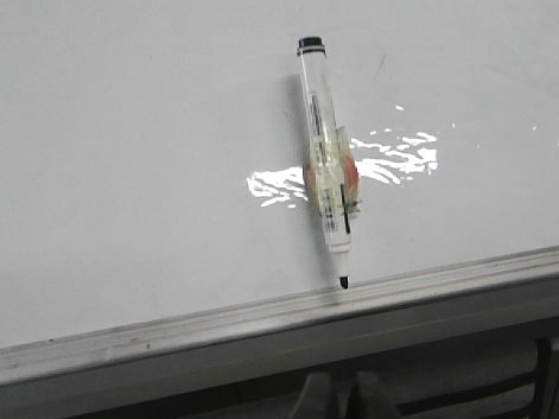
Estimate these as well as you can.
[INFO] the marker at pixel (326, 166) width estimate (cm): 1.6
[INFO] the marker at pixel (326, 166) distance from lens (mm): 312
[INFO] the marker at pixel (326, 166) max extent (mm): 136
